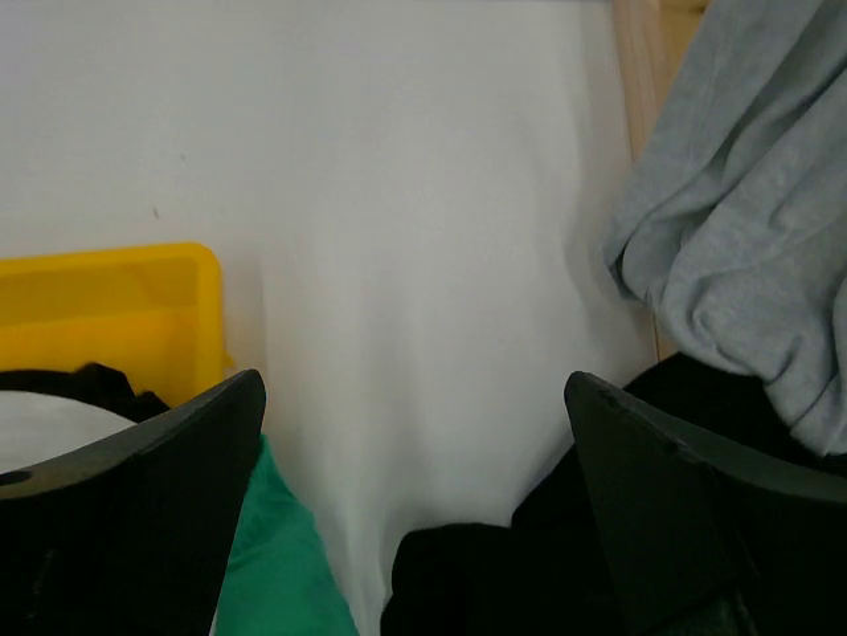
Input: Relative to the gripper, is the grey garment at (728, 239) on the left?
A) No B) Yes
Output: A
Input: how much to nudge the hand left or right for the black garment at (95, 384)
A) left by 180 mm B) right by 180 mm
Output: A
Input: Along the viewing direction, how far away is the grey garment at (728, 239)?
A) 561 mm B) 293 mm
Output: B
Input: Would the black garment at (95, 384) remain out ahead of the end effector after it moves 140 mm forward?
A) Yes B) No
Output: B
